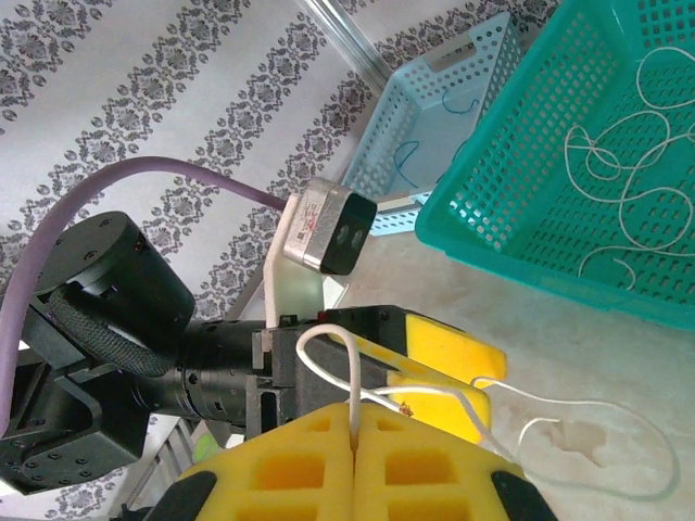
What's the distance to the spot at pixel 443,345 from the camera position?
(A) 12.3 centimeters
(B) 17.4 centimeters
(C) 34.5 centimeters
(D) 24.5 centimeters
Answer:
D
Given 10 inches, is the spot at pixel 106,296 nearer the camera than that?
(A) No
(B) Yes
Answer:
B
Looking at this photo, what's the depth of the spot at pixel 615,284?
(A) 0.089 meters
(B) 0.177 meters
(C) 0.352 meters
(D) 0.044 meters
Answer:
C
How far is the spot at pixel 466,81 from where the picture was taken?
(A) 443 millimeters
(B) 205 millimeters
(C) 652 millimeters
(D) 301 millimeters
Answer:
C
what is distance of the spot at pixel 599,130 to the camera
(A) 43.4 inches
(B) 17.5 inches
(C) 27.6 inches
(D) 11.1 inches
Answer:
B
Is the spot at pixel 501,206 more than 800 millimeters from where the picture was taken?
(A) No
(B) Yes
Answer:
A
